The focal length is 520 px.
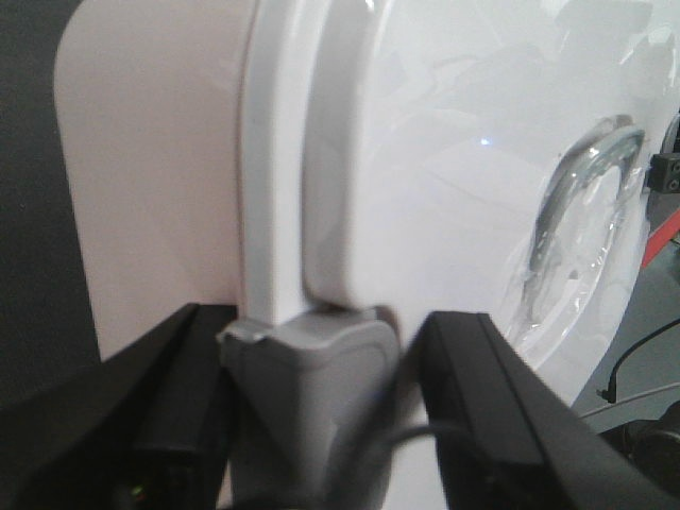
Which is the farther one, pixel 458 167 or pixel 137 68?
pixel 458 167

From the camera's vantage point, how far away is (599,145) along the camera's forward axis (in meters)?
0.178

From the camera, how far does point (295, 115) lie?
0.268 feet

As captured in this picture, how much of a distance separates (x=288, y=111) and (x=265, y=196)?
1.4 centimetres

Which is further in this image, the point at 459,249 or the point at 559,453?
the point at 459,249

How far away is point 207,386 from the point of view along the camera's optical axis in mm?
84

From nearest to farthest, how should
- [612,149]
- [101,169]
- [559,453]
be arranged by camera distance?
[559,453]
[101,169]
[612,149]

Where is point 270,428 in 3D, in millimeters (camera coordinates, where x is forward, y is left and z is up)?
(92, 10, -34)

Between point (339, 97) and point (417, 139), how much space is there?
2.3 centimetres

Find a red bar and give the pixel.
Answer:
(664, 227)

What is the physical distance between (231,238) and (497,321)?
11.0cm

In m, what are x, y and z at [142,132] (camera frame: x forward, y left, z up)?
(0.098, 0.034, 0.018)

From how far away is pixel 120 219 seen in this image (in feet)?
0.374

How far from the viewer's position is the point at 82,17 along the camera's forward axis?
0.105 m

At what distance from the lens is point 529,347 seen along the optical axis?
0.742ft

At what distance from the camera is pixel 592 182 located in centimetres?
19.0

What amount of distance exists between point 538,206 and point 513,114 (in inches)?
1.76

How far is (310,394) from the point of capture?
85mm

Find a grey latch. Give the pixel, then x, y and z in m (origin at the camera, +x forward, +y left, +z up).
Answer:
(309, 394), at (0.085, 0.003, -0.026)

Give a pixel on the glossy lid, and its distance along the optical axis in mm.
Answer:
(446, 159), 111 mm
